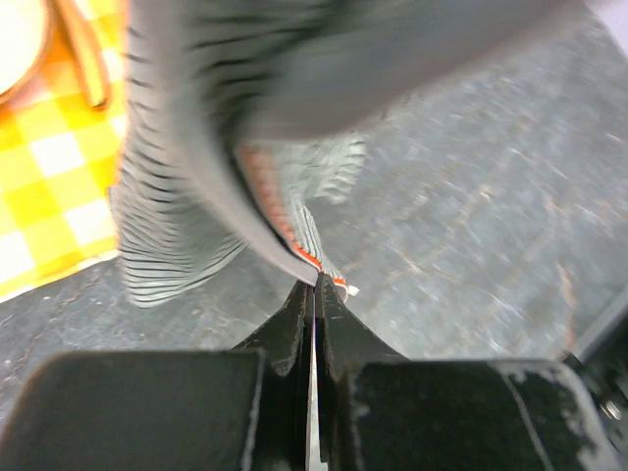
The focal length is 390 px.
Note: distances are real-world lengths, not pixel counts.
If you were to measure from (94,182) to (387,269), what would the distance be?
0.215 m

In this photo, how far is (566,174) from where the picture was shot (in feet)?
1.252

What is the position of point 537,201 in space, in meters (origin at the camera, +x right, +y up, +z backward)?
(0.206, 0.034, -0.362)

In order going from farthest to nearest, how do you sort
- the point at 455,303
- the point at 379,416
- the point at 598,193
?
the point at 598,193, the point at 455,303, the point at 379,416

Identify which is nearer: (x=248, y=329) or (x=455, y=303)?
(x=248, y=329)

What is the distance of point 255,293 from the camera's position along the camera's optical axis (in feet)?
0.878

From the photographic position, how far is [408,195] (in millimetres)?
323

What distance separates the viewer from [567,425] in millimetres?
30

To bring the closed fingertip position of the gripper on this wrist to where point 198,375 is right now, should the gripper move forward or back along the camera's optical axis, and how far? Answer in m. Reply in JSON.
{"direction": "back", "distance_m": 0.116}

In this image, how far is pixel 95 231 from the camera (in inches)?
9.51

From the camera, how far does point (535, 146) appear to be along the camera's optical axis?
0.379 metres

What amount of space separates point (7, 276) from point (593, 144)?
52.1cm

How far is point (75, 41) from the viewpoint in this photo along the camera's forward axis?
26.8 centimetres

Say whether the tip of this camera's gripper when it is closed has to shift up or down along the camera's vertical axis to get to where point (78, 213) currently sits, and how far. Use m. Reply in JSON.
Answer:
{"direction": "up", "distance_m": 0.034}

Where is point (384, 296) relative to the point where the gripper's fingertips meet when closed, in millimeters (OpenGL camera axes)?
(51, -27, -145)

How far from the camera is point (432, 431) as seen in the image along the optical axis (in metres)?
0.030

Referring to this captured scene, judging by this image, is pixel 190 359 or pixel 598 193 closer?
pixel 190 359

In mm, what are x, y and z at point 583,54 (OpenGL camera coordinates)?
(303, 210, -437)

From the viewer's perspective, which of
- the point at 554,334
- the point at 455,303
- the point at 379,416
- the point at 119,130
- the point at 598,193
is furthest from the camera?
the point at 598,193

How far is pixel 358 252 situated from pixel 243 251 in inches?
3.43

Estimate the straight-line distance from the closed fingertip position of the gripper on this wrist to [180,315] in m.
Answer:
0.139

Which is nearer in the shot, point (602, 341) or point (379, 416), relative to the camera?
point (379, 416)

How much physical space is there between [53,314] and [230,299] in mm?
105

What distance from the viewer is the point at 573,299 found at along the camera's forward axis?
1.131 ft

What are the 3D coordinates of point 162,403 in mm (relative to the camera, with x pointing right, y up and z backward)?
(-13, -14, -31)

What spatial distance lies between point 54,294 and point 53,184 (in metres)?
0.070

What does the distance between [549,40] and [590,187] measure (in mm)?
176
